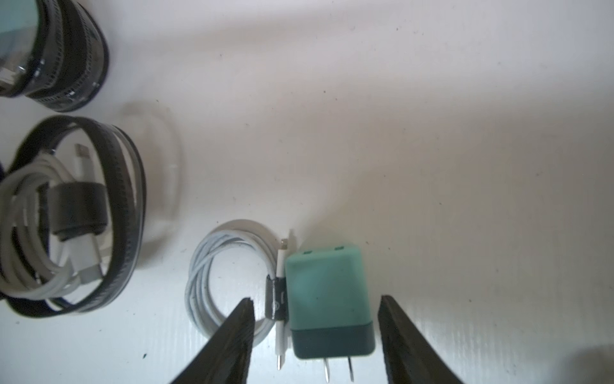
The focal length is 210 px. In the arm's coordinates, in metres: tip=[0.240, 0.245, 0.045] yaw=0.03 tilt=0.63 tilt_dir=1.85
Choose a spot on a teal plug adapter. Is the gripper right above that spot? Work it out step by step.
Teal plug adapter: at (331, 323)
Where the gripper would land: (315, 304)
Offset right in the image ~ 0.007 m
Offset up in the image ~ -0.008 m
Image right, in the arm's axes = (cos(yaw), sin(yaw)) = (cos(0.03), sin(0.03)) = (1.000, 0.030)
Image up, in the arm's axes = (-sin(yaw), cos(yaw)) = (-0.030, 1.000)
Move = offset right * image right + offset up * image up = 0.007 * (1.000, 0.030) + (-0.008) * (-0.030, 1.000) = (0.007, -0.008) m
Target = tip + move = (0.240, 0.245) + (0.007, -0.008) = (0.247, 0.237) m
Distance to move = sqrt(0.007**2 + (-0.008)**2) = 0.011 m
Lined up (within 0.02 m)? 0.011 < 0.02, so yes
